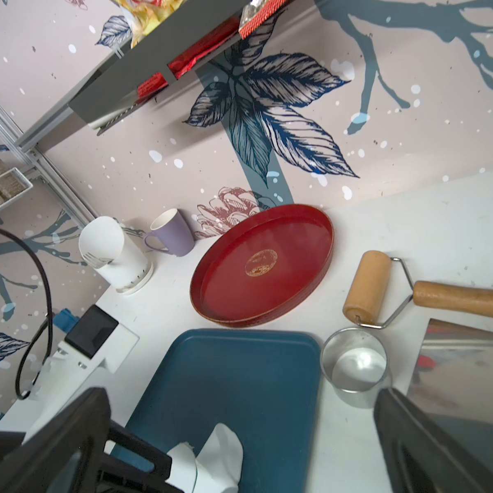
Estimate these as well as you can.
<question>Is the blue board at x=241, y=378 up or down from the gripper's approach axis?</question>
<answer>down</answer>
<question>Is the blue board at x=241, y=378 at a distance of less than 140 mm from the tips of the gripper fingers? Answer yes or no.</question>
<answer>no</answer>
